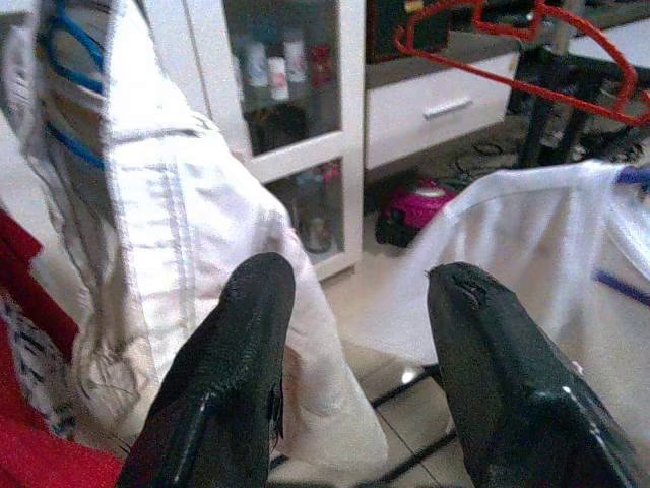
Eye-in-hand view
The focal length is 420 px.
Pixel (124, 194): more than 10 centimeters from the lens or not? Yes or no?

yes

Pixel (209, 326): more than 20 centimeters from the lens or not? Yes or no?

no

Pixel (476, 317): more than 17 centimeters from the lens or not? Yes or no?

no

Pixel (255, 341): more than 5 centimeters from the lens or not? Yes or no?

yes

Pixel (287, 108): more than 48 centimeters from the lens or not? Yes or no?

yes

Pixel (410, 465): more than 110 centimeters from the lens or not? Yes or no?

no

